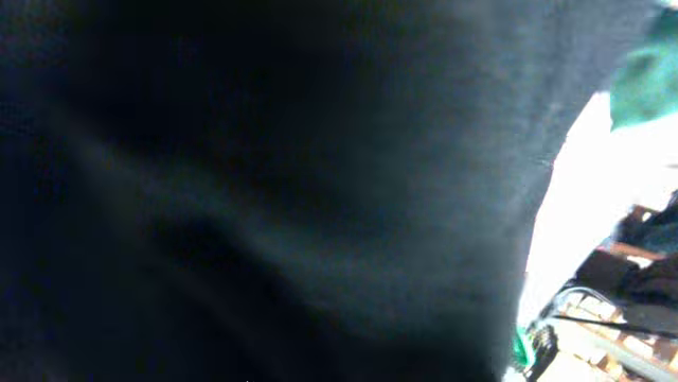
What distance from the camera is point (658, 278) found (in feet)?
1.232

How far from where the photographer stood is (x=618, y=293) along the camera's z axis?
15.82 inches

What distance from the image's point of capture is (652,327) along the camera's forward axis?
374 mm

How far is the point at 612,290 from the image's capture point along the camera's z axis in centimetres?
40.6

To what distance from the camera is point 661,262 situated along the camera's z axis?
0.384 metres

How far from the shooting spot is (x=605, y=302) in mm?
426

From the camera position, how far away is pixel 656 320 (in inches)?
14.59

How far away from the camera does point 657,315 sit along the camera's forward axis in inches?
14.52

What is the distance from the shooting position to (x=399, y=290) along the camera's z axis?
8.4 centimetres
